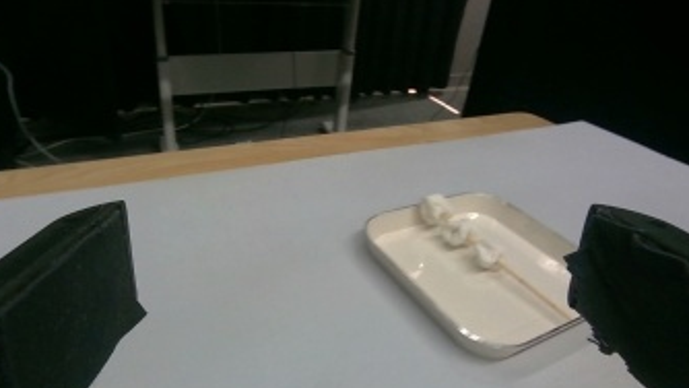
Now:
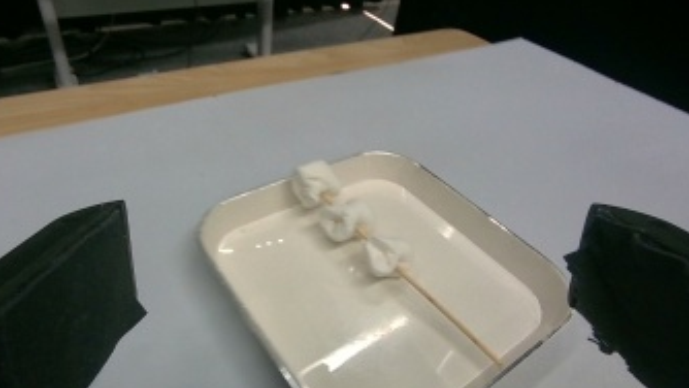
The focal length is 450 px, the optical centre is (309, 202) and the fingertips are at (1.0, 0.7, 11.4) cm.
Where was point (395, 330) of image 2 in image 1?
[497, 299]
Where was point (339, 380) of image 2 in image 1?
[465, 318]
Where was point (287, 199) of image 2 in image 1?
[415, 219]
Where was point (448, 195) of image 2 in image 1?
[529, 223]
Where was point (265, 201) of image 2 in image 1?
[401, 219]
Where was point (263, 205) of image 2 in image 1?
[400, 221]
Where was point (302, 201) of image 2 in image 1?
[426, 220]
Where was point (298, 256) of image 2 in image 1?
[426, 254]
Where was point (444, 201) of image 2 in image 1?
[526, 228]
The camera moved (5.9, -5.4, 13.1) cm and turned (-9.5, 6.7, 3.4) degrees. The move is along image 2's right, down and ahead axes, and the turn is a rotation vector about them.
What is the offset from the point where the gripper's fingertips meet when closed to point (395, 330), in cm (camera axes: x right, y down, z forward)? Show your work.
In image 1: (497, 299)
Lens distortion: small
Without the rotation = (497, 299) rotated by (9.5, -6.7, -3.4) degrees = (438, 212)
Disparity in y = 212 − 330 = -118 px
Pixels from centre = 212 − 202 = 10 px
Depth = (focal length × move down − pixels from centre × move ahead) ÷ disparity = (450 × (-5.4) − 10 × 13.1) ÷ (-118) = (-2430 − 131) ÷ (-118) = -2561 ÷ (-118) = 21.7 cm
Right of the camera = (x − centre x) × depth ÷ focal length = (395 − 309) × 21.7 ÷ 450 = 4.1 cm
Down from the camera = (y − centre y) × depth ÷ focal length = (330 − 202) × 21.7 ÷ 450 = 6.2 cm
From the fingertips = (right, down, depth) − fingertips = (4.1, 6.2, 21.7) − (1.0, 0.7, 11.4) = (3.1, 5.5, 10.3) cm
Between the fingers? no
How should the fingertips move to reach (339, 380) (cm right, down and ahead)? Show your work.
In image 1: (465, 318)
Lens distortion: small
Without the rotation = (465, 318) rotated by (9.5, -6.7, -3.4) degrees = (409, 231)
Disparity in y = 231 − 380 = -149 px
Pixels from centre = 231 − 202 = 29 px
Depth = (focal length × move down − pixels from centre × move ahead) ÷ disparity = (450 × (-5.4) − 29 × 13.1) ÷ (-149) = (-2430 − 379.9) ÷ (-149) = -2809.9 ÷ (-149) = 18.9 cm
Right of the camera = (x − centre x) × depth ÷ focal length = (339 − 309) × 18.9 ÷ 450 = 1.3 cm
Down from the camera = (y − centre y) × depth ÷ focal length = (380 − 202) × 18.9 ÷ 450 = 7.5 cm
From the fingertips = (right, down, depth) − fingertips = (1.3, 7.5, 18.9) − (1.0, 0.7, 11.4) = (0.3, 6.8, 7.5) cm
Between the fingers? no
